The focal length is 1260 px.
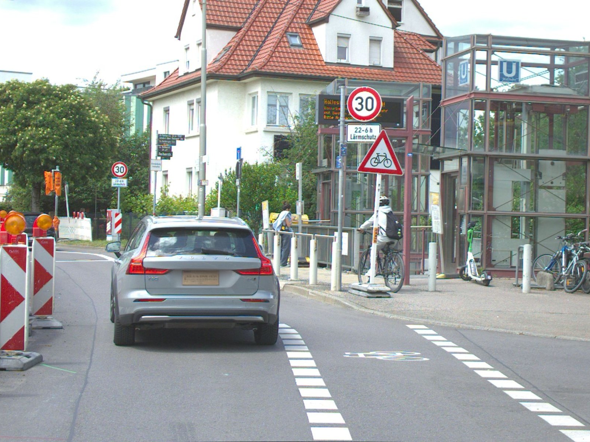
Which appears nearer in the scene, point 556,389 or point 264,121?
point 556,389

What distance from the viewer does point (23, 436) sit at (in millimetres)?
8507

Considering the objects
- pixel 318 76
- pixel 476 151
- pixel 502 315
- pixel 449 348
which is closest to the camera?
pixel 449 348

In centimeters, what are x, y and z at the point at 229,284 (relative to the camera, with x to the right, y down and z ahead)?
(-69, 66, 1324)

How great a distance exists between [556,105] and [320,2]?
3364 centimetres

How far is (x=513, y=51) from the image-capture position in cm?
2562

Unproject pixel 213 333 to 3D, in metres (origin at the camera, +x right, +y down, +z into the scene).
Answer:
(-0.87, 1.20, 13.51)

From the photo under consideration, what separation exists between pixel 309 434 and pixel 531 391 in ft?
10.8

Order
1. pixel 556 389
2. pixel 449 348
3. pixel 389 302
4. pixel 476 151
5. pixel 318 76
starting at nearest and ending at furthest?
pixel 556 389 → pixel 449 348 → pixel 389 302 → pixel 476 151 → pixel 318 76

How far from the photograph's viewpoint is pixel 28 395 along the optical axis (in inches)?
407

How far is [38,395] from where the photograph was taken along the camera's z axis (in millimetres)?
10420

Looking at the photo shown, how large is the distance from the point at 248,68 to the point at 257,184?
12.7 m

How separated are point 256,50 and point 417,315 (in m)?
39.5

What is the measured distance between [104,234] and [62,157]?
4.70 m

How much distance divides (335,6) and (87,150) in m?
13.0

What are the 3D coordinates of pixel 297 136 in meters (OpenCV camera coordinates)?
(0.07, -3.11, 47.02)

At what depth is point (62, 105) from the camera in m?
56.2

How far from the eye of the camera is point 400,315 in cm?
1863

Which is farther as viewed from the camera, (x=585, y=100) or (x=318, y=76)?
(x=318, y=76)

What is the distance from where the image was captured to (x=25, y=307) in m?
12.3

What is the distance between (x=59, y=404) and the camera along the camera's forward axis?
32.5 ft

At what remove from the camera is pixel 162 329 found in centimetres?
1383

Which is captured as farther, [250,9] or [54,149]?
[250,9]
